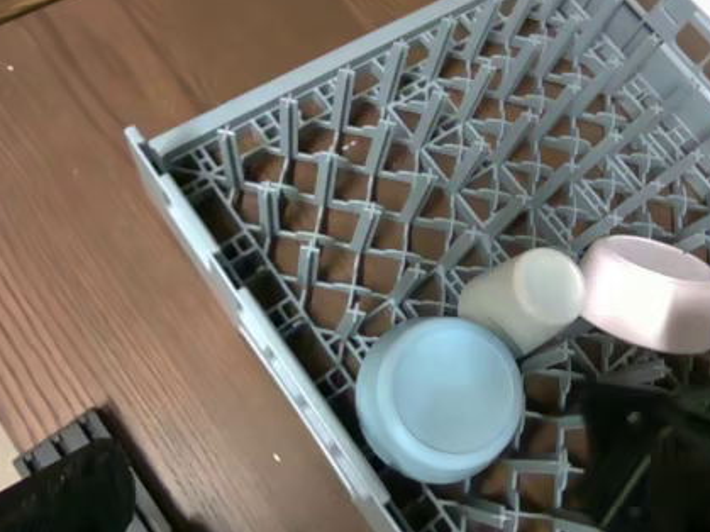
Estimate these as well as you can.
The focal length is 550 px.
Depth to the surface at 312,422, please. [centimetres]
38.5 centimetres

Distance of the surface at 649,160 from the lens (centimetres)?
53.2 centimetres

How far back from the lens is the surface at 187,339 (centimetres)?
44.2 centimetres

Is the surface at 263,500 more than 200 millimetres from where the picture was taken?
yep

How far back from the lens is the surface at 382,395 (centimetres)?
35.0 centimetres

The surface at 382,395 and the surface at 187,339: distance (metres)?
0.177 metres

